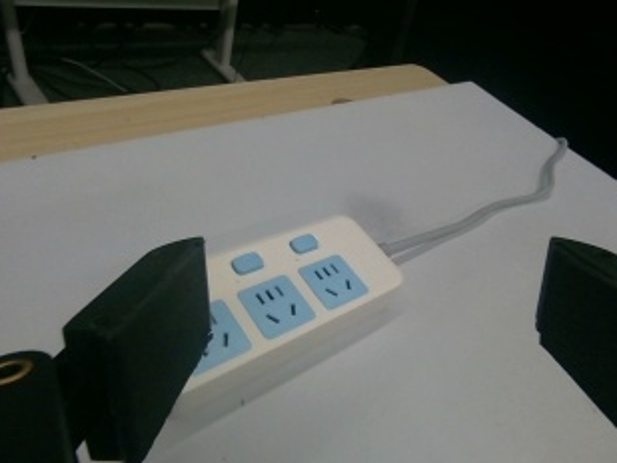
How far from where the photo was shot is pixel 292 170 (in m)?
0.386

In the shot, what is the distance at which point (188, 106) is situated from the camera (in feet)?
1.493

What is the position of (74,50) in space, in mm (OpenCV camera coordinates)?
(-869, -675, 1670)

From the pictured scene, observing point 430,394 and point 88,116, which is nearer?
point 430,394

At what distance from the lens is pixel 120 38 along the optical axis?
1817mm

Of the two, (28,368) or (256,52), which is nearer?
(28,368)

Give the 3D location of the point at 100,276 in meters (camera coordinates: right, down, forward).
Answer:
(-0.124, 0.027, 0.268)

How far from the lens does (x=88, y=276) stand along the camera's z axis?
26.6cm

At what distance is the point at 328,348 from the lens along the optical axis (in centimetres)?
27.0

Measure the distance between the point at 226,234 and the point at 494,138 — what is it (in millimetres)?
387

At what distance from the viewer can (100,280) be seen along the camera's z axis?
26.7 cm

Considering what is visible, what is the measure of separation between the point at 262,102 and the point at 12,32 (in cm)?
127.6

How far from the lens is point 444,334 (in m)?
0.300

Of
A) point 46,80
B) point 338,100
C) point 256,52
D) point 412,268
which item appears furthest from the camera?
point 256,52

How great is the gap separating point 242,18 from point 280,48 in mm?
242

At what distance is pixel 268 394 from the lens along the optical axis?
241 mm

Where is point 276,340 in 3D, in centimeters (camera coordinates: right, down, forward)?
(-1.6, 5.7, 23.0)

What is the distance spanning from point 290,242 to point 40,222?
159 mm

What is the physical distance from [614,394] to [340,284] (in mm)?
198

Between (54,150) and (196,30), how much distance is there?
1.904 meters

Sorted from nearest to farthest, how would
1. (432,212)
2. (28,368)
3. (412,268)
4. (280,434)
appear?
(28,368), (280,434), (412,268), (432,212)

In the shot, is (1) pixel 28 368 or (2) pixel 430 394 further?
(2) pixel 430 394

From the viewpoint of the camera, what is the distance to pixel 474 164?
0.478m
